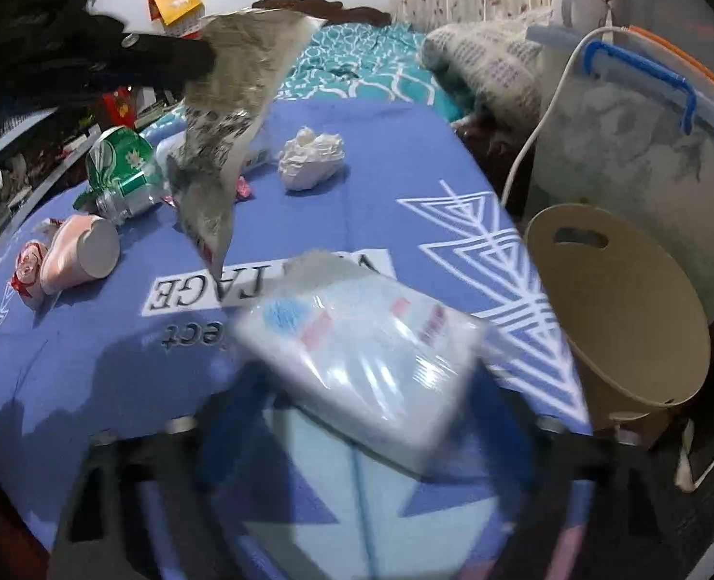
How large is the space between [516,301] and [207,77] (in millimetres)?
188

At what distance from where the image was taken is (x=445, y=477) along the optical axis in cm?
9.8

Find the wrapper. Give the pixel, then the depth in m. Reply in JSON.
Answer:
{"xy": [231, 116], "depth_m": 0.093}

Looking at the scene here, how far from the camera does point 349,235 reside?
204 mm

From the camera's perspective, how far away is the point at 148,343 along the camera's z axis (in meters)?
0.153

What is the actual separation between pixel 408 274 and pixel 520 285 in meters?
0.067

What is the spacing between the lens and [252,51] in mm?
84

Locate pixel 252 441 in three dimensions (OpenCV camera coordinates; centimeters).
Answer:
(-4.7, 6.8, 11.5)

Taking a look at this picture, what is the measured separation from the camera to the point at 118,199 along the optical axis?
0.202m

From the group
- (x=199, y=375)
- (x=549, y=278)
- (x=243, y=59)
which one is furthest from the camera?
(x=549, y=278)

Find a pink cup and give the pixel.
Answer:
(83, 258)

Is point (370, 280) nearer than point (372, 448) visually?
No

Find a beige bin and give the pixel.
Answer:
(622, 309)

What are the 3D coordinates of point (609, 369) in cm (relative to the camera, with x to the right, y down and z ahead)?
(28.6, 9.1, 23.7)

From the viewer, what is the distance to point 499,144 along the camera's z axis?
1.449 ft

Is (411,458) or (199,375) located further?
(199,375)

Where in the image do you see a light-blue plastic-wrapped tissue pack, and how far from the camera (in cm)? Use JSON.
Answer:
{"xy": [366, 352], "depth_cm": 10.2}

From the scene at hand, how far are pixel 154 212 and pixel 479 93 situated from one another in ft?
1.717

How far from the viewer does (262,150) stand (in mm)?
285

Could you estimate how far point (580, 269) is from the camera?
10.31 inches

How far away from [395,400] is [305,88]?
2.990 feet
